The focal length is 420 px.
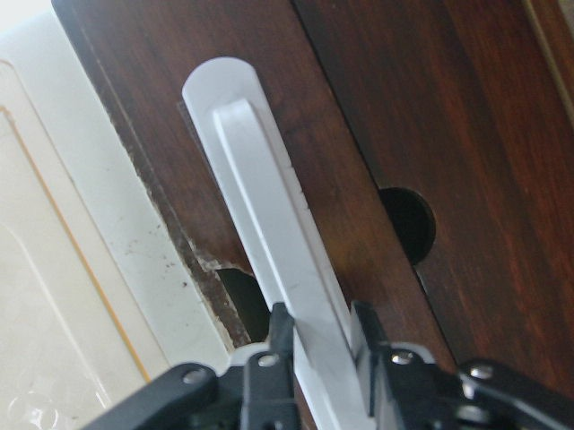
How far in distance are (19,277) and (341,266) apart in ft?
0.48

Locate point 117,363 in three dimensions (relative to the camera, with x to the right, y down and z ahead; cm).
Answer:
(-8.2, 6.9, 19.3)

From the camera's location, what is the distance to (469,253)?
7.76 inches

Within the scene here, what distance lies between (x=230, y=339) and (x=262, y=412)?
0.11 meters

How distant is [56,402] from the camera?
194 mm

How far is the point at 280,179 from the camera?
0.15 metres

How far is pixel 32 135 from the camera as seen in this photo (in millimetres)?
184

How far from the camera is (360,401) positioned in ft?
0.51

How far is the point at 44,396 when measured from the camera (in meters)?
0.19

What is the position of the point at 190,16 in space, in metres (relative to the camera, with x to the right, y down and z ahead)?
(-0.045, -0.085, 0.180)

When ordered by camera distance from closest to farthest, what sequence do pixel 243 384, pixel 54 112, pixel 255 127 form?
pixel 243 384 → pixel 255 127 → pixel 54 112

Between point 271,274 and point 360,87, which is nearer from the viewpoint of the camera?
point 271,274

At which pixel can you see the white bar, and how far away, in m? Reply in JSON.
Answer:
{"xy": [278, 241], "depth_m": 0.150}

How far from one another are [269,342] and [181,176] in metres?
0.09

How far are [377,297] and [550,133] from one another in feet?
0.37

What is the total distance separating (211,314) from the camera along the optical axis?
0.19 m

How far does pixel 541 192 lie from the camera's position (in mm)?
198

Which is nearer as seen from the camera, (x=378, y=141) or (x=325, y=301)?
(x=325, y=301)
